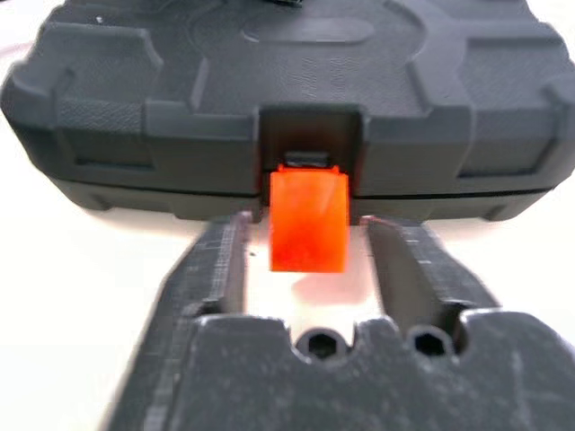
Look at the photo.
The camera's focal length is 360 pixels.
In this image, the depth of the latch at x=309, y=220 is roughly 117 millimeters.
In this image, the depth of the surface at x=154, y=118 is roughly 117 millimeters.
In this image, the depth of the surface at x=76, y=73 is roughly 128 millimeters.
